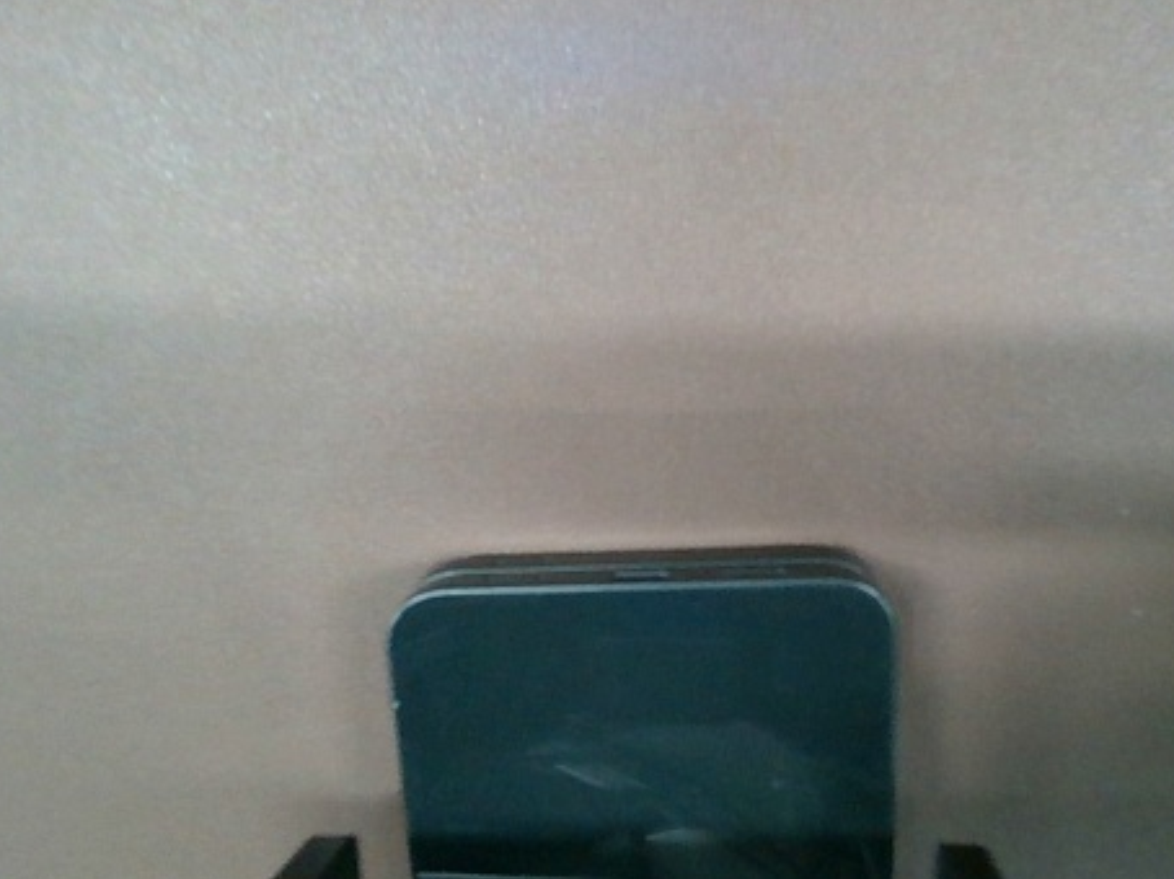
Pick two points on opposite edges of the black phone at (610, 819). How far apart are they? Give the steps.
Physical size ≈ 7.1 cm
Edges: (410, 827), (893, 808)
Size in pixels = √((893 - 410)² + (827 - 808)²) = 483 px
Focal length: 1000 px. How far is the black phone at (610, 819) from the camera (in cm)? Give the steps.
Distance from the camera = focal length · physical size / size in pixels = 1000 · 7.1 / 483 = 14.7 cm
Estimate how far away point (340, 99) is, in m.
0.138
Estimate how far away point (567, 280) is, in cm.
14.3
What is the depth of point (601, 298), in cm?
14.4
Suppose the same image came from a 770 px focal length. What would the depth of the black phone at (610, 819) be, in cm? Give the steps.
Distance from the camera = focal length · physical size / size in pixels = 770 · 7.1 / 483 = 11.3 cm
